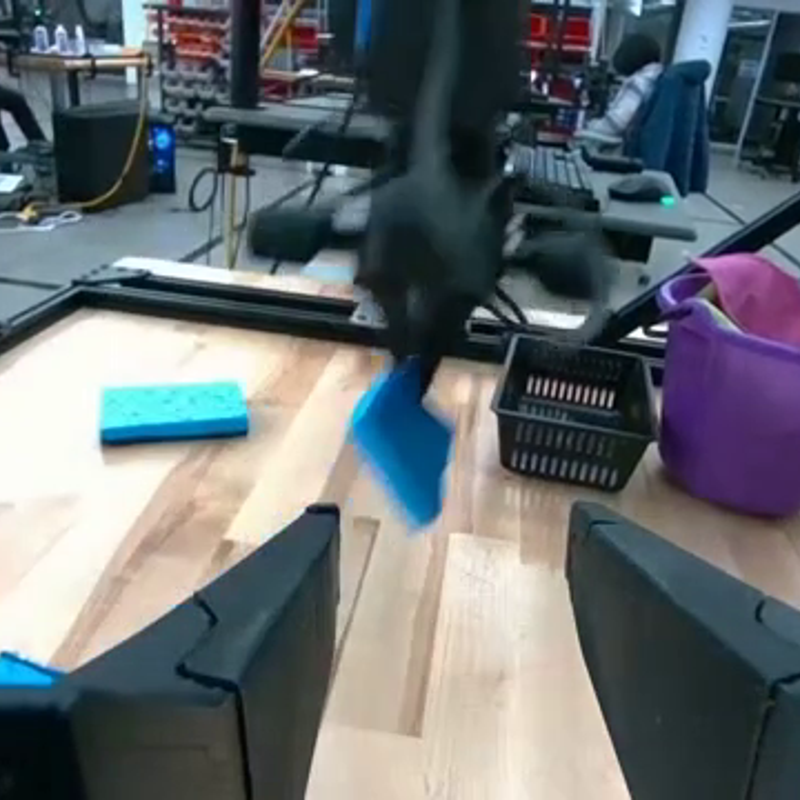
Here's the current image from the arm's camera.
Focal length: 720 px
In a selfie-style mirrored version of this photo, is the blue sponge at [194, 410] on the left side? no
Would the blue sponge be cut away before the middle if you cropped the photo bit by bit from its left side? yes
